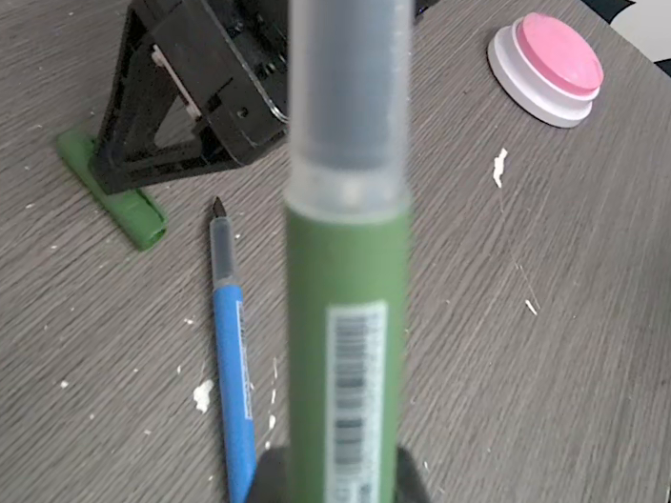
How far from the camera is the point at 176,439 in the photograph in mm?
243

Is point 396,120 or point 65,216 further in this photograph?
point 65,216

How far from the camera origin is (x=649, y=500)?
328 mm

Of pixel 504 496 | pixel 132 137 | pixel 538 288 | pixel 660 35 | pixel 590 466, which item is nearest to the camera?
pixel 132 137

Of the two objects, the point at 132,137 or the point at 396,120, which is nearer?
the point at 396,120

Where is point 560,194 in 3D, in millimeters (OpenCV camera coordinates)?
(145, -37, 415)

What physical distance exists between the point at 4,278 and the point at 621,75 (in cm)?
49.6

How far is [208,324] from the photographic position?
0.268 metres

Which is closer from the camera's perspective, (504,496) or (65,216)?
(65,216)

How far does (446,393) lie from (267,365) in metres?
0.086

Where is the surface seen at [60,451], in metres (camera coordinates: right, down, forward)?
(-0.091, 0.059, 0.225)

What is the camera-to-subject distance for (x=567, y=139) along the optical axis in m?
0.449

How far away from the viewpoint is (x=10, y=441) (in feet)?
0.720

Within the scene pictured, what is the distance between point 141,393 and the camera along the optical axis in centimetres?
24.5

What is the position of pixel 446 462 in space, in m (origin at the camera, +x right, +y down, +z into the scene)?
(0.047, 0.079, 0.289)

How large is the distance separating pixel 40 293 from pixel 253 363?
0.085 metres

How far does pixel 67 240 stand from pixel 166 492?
9.6cm

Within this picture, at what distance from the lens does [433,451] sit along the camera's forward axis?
0.947ft

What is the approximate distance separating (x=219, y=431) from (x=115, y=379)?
42mm

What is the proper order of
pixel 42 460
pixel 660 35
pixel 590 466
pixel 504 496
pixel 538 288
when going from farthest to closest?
1. pixel 660 35
2. pixel 538 288
3. pixel 590 466
4. pixel 504 496
5. pixel 42 460

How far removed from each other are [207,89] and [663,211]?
38.2 cm

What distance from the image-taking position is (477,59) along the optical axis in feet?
1.481

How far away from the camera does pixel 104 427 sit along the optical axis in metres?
0.234
